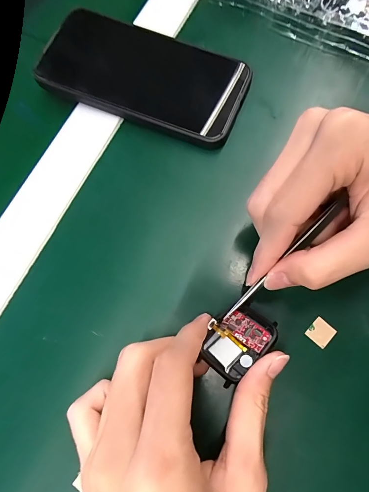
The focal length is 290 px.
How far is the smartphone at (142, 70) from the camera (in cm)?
23.1
